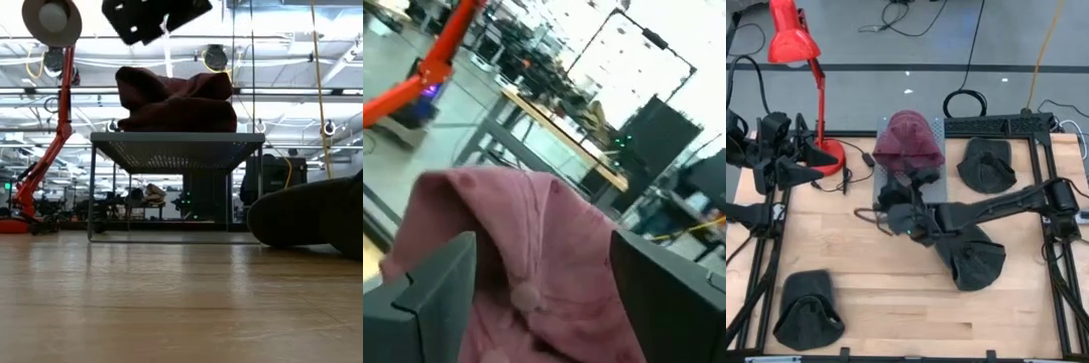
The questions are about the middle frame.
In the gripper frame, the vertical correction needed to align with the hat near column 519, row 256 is 4.2 cm down.
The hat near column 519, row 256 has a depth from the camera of 17.9 cm.
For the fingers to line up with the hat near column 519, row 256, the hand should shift 0.6 cm to the left.
